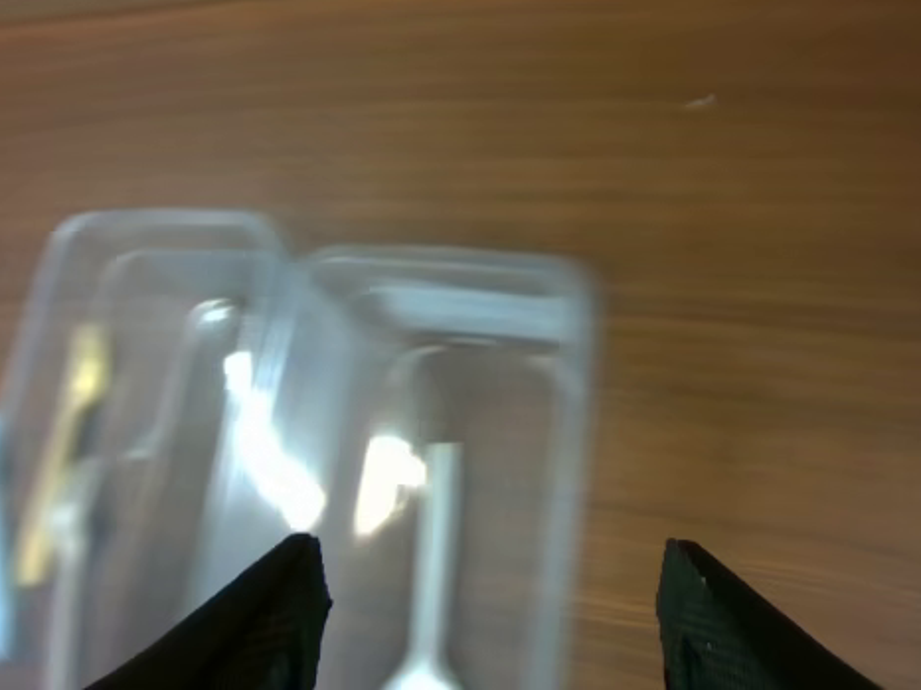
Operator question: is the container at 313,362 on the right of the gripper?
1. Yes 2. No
2.
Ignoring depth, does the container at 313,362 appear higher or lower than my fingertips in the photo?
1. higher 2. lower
1.
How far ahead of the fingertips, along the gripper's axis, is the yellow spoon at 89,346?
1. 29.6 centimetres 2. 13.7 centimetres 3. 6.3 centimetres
1.
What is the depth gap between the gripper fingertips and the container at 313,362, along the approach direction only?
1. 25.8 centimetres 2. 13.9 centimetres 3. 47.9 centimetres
1.
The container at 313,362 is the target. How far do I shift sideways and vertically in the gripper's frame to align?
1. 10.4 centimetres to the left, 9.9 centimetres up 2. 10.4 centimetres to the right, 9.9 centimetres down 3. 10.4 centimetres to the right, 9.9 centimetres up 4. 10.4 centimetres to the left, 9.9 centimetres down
4.
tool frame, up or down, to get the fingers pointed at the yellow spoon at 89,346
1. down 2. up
1.
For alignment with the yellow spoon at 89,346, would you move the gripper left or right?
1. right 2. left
2.
